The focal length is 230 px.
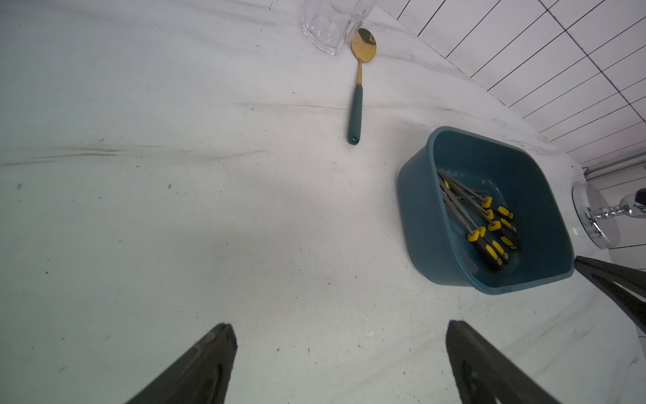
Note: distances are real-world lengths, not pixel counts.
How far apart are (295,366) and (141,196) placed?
161 mm

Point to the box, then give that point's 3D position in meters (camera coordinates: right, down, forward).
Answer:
(419,224), at (0.087, 0.020, 0.230)

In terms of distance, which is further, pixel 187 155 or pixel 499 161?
pixel 499 161

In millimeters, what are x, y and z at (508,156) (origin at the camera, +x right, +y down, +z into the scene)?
(250, -63, 326)

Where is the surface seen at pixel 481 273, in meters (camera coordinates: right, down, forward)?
(0.189, 0.085, 0.290)

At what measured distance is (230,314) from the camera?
0.16 m

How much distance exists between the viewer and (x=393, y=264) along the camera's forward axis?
0.24 meters

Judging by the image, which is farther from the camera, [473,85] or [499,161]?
[473,85]

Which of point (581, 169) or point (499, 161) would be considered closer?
point (499, 161)

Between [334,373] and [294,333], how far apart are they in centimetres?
4.5

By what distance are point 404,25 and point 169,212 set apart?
0.49 metres

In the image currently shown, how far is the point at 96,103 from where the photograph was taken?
0.535 ft

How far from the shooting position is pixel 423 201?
8.80 inches

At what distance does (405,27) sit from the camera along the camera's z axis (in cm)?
41.3

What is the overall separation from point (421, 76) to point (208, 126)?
348 mm

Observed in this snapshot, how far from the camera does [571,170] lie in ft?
1.93

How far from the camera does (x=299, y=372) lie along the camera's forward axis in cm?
17.1

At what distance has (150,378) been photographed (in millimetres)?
134
